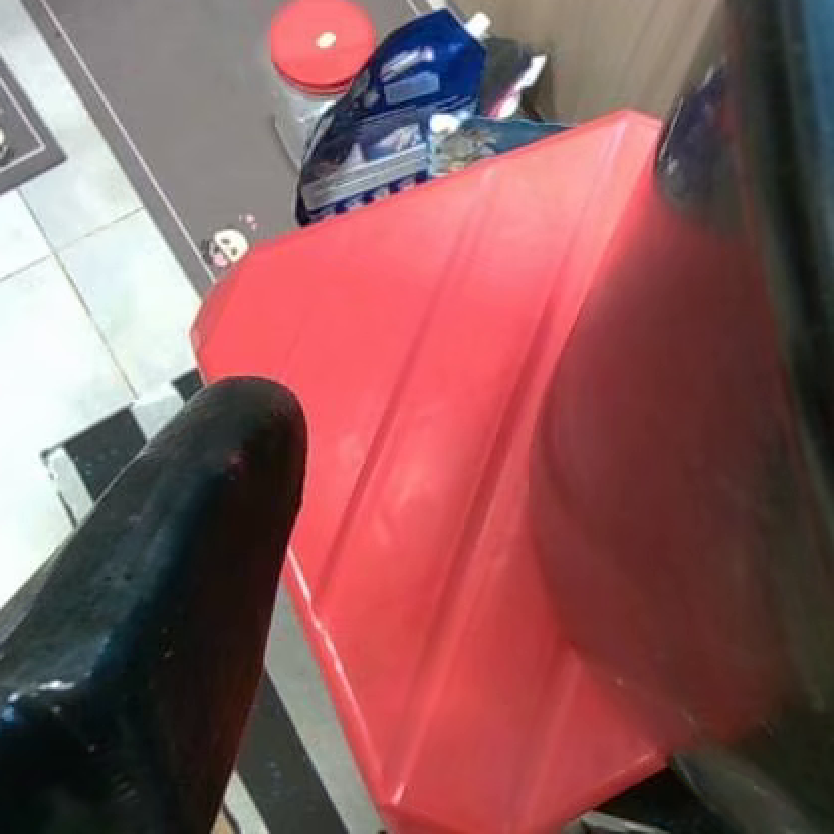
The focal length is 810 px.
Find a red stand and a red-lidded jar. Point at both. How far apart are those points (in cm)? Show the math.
Red stand: at (457, 475), depth ≈ 33.2 cm
Red-lidded jar: at (322, 49), depth ≈ 81.9 cm
Difference in the image plane ≈ 39.7 cm
Depth difference = 81.9 - 33.2 = 48.7 cm
Distance = √(difference in the image plane² + depth difference²) = √(39.7² + 48.7²) = 62.8 cm
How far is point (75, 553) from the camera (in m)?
0.063
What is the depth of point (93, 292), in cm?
82.6
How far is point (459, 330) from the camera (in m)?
0.353
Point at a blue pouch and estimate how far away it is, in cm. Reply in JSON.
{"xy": [386, 109], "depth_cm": 79.0}
